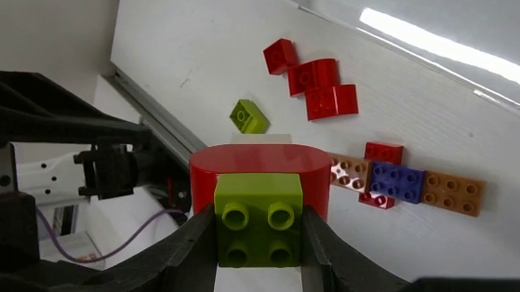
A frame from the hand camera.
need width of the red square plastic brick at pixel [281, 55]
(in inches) Maybe 1.5 inches.
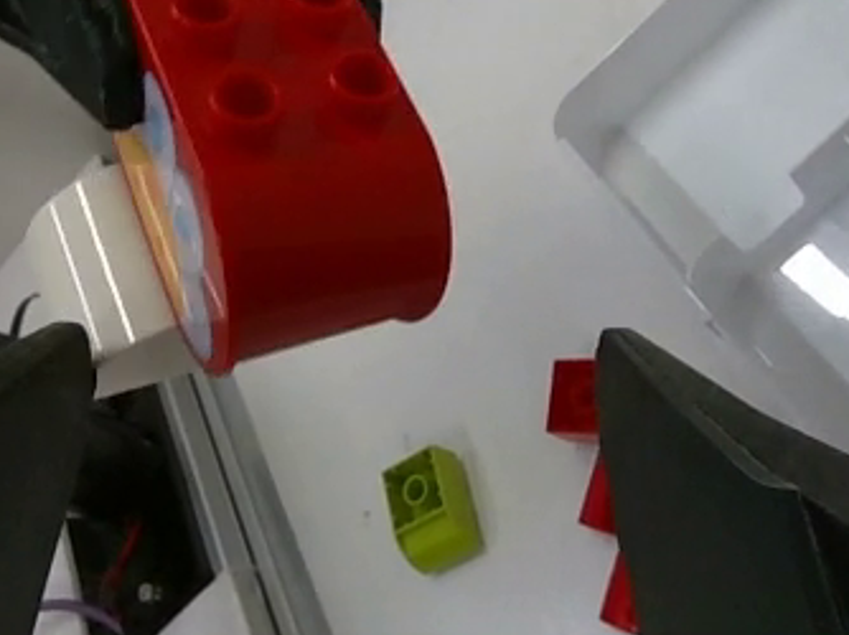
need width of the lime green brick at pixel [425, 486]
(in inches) Maybe 1.5 inches.
